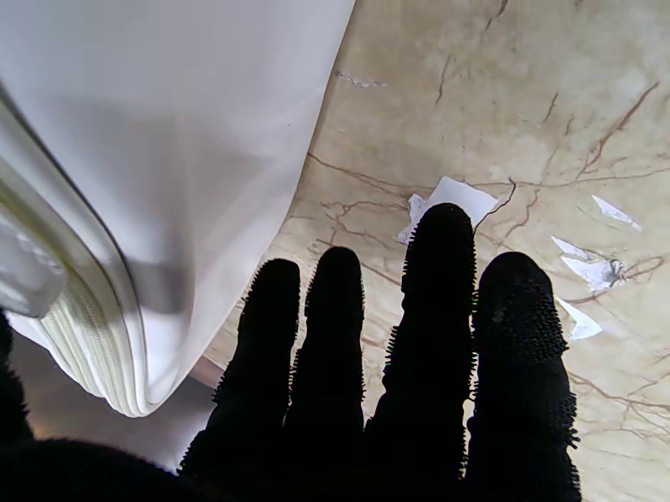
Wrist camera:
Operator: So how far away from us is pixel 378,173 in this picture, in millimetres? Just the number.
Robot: 180
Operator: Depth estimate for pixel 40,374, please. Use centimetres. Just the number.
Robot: 43.7
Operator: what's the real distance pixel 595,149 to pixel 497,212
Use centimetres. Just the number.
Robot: 4.1
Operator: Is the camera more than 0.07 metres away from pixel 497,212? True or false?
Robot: true
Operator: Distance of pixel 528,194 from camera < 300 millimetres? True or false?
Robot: true
